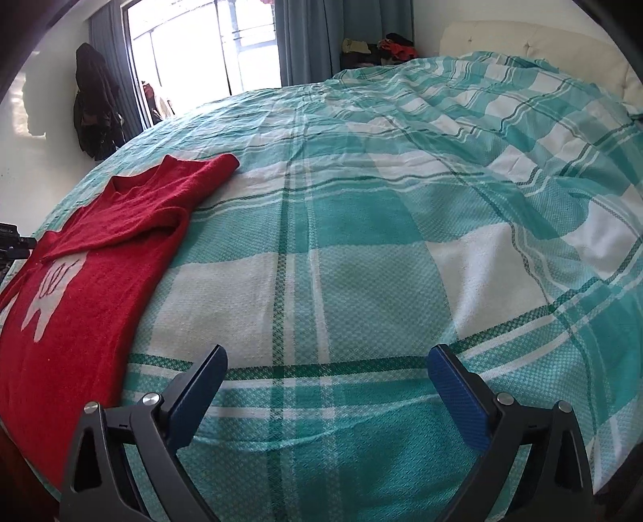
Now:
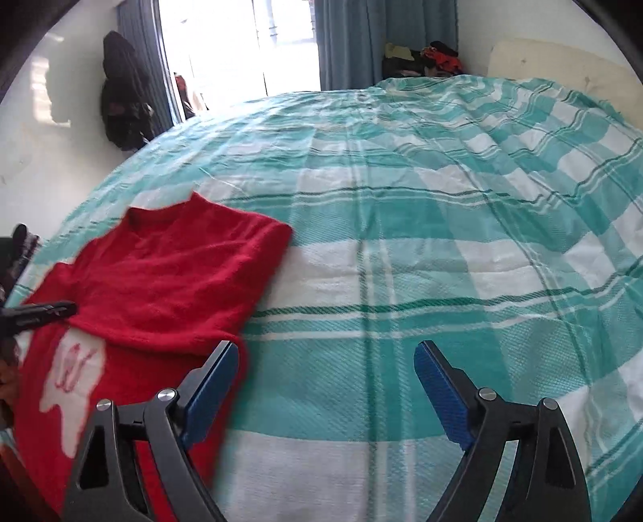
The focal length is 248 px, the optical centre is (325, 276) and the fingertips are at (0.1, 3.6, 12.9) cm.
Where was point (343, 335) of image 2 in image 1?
[268, 203]
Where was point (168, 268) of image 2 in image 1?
[144, 200]
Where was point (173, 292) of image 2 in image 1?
[147, 208]
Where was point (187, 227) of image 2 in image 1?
[160, 178]
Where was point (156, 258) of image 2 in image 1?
[136, 198]
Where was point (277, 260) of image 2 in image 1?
[226, 179]
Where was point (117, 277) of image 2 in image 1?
[102, 217]
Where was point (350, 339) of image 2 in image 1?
[272, 204]
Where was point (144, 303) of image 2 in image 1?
[123, 221]
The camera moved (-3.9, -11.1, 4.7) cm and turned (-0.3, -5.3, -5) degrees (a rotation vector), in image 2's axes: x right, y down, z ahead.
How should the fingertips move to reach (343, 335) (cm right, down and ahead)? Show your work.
Match in image 1: (268, 203)
Lens distortion: small
With the camera's turn undone = (268, 203) rotated by (0.3, 5.3, 5) degrees = (298, 199)
Disparity in y = 199 - 335 = -136 px
Pixels from centre = 199 - 276 = -77 px
Depth = (focal length * move down - pixels from centre * move ahead) / disparity = (248 * (-11.1) - (-77) * 4.7) / (-136) = (-2752.8 - (-361.9)) / (-136) = -2390.9 / (-136) = 17.6 cm
Right of the camera = (x - centre x) * depth / focal length = (343 - 325) * 17.6 / 248 = 1.3 cm
Down from the camera = (y - centre y) * depth / focal length = (335 - 276) * 17.6 / 248 = 4.2 cm
Offset = (right, down, depth) - fingertips = (1.3, 4.2, 17.6) - (0.1, 3.6, 12.9) = (1.2, 0.6, 4.7) cm
Between the fingers? no
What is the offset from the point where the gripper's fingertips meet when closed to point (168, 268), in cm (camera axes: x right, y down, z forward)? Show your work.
Match in image 1: (144, 200)
Lens distortion: too large to triangulate
Depth by eye: about 22.2 cm
Right of the camera: about -16.4 cm
Down from the camera: about -0.8 cm
Offset = (right, down, depth) - fingertips = (-16.4, -0.8, 22.2) - (0.1, 3.6, 12.9) = (-16.5, -4.4, 9.3) cm
Between the fingers? no
